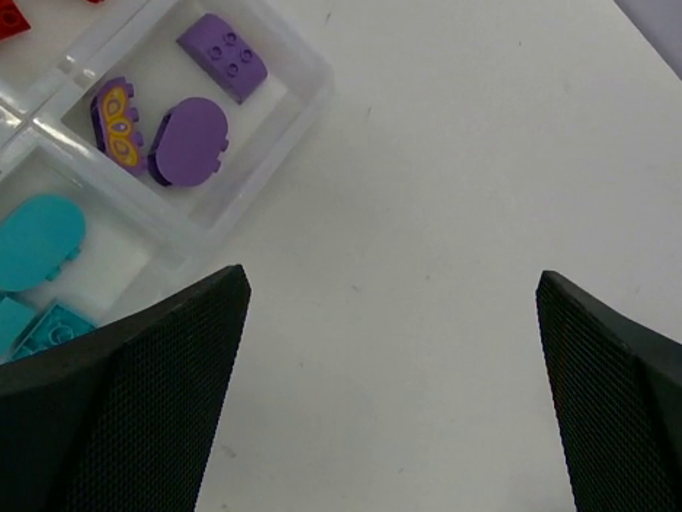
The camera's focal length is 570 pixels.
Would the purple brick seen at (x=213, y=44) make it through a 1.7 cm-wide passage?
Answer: no
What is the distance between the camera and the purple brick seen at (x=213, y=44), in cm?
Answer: The camera is 40.5 cm from the purple brick seen at (x=213, y=44).
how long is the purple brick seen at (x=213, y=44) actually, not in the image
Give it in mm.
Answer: I'd guess 61 mm.
